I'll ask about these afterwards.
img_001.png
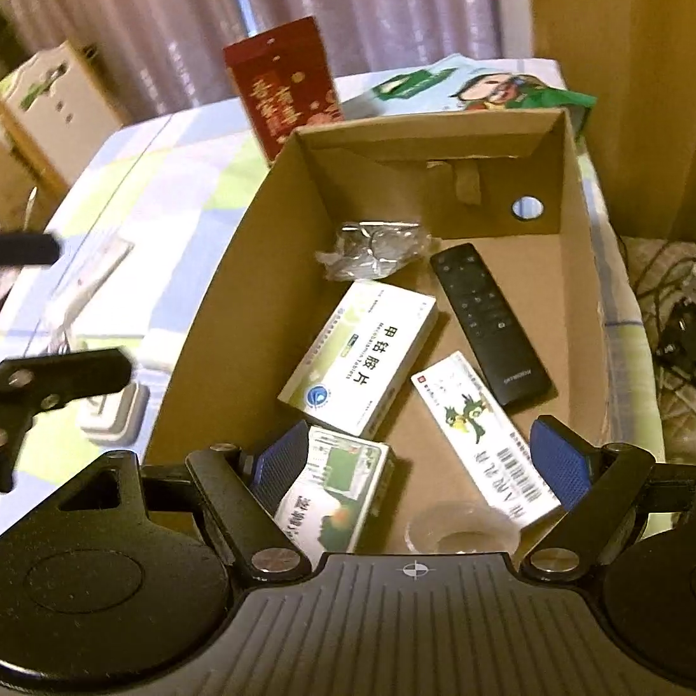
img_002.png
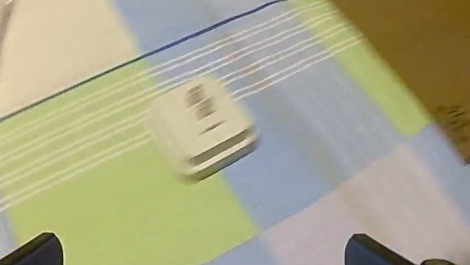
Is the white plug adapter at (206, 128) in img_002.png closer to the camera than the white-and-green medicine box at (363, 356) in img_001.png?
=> yes
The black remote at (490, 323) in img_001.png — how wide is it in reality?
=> 4.0 centimeters
